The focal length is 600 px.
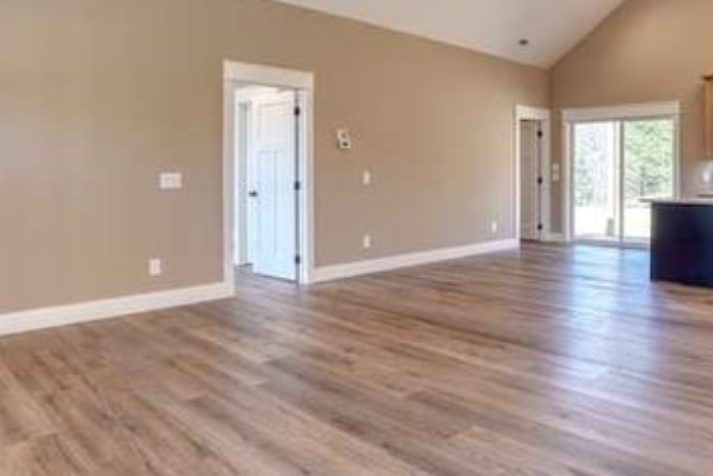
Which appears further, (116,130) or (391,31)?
(391,31)

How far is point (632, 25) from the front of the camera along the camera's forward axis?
8290 mm

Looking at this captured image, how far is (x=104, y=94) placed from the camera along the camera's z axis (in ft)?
17.3

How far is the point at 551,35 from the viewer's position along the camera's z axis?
8.58 m

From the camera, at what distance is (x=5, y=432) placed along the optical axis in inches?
128

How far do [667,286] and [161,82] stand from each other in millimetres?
5247

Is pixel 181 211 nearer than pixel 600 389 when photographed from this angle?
No

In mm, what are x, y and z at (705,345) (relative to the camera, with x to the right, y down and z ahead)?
(2424, 750, 3927)

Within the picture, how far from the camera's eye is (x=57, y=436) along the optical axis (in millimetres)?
3166

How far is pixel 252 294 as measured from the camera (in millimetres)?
6217

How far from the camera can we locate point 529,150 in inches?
386

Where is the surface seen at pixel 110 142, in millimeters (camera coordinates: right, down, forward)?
(-2035, -830, 5364)

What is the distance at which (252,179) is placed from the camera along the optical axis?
7.55m

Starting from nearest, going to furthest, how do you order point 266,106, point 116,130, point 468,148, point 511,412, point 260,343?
1. point 511,412
2. point 260,343
3. point 116,130
4. point 266,106
5. point 468,148

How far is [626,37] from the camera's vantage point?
838 cm

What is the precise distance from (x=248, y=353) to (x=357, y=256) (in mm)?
2979

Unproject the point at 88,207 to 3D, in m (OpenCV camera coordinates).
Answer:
(-2.16, -0.28, 5.32)

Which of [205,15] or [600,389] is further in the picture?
[205,15]

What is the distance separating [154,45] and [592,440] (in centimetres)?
478

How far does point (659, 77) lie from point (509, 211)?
3003mm

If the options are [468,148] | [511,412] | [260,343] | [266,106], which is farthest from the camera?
[468,148]

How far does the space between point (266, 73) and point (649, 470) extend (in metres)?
5.05

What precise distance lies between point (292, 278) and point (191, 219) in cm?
142
